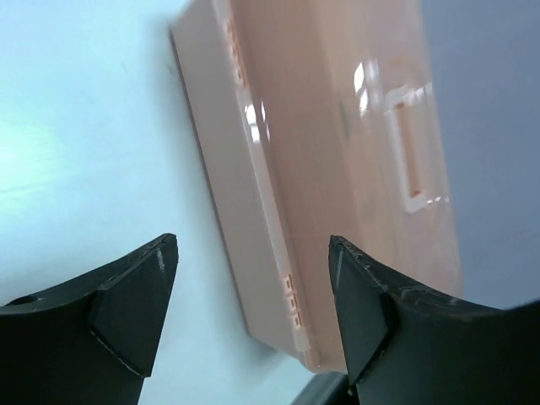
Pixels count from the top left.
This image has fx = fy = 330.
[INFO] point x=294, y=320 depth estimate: 0.33 m
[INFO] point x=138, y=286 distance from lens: 0.11 m
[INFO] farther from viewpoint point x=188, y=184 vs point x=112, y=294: point x=188, y=184
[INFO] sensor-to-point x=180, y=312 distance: 0.36 m
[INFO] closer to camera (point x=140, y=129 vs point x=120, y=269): point x=120, y=269
